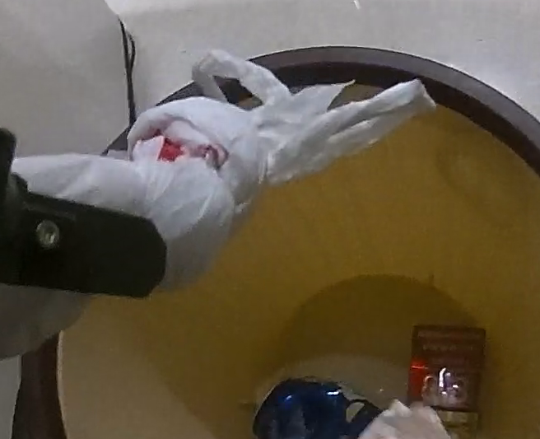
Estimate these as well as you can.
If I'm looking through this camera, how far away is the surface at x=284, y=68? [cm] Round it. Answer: I'd say 26cm.
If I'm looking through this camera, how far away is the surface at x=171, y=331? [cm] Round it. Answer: I'd say 36cm.
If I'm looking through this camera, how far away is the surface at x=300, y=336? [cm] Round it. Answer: I'd say 50cm.
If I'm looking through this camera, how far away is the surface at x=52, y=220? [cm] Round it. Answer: I'd say 11cm.
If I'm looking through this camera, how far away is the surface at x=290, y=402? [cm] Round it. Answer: I'd say 43cm.
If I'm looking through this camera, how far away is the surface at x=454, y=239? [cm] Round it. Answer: I'd say 37cm.
